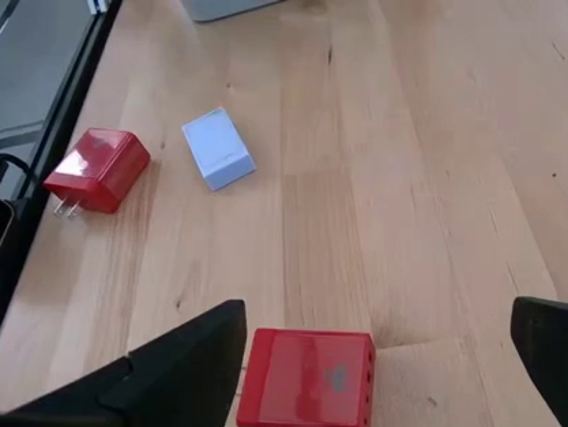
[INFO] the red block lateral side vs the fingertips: Left.
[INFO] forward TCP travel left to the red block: 0.06 meters.
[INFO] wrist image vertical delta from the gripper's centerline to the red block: Down by 0.07 meters.
